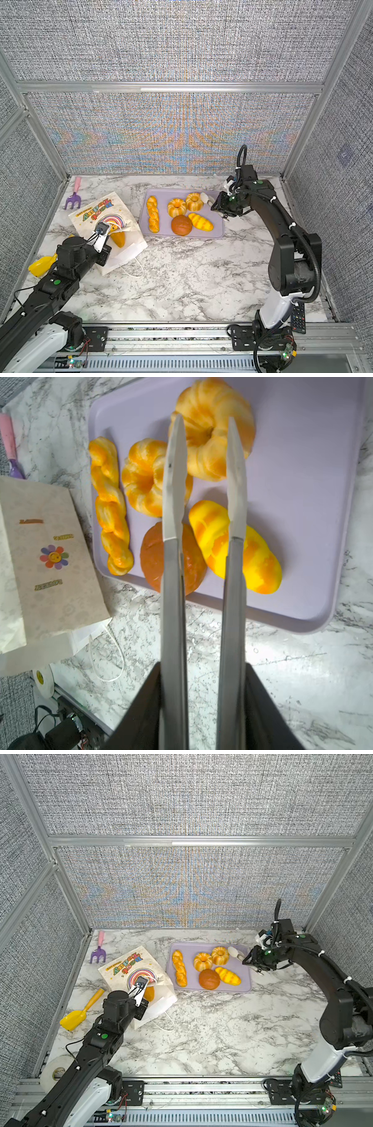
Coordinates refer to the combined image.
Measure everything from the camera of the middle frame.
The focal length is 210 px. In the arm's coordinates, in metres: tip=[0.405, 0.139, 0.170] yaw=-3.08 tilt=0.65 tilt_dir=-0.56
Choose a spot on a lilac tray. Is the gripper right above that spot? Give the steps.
Lilac tray: pixel (303, 506)
Where the gripper would land: (277, 591)
Error right in the picture ≈ 0.022 m
Error up in the picture ≈ 0.084 m
Picture right, in the arm's axes = (cos(yaw), sin(yaw)) = (cos(-3.08), sin(-3.08)) = (-0.998, -0.062)
Picture up, in the arm's axes = (-sin(yaw), cos(yaw)) = (0.062, -0.998)
Move = error right · picture right + error up · picture up = 0.022 · (-0.998, -0.062) + 0.084 · (0.062, -0.998) = (-0.017, -0.085) m
Goal = tip + move = (0.405, 0.139) + (-0.017, -0.085) = (0.388, 0.054) m
Length of the move = √((-0.017)² + (-0.085)²) = 0.087 m
Lined up (within 0.02 m)? 0.087 ≥ 0.02, so no
